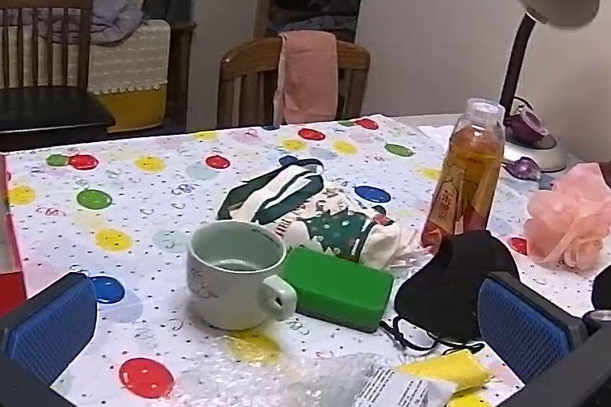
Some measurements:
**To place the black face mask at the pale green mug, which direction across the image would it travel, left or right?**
left

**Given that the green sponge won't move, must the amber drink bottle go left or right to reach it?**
left

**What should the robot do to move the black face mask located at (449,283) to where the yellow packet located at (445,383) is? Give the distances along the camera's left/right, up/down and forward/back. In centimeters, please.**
left: 2.5 centimetres; down: 6.1 centimetres; back: 9.7 centimetres

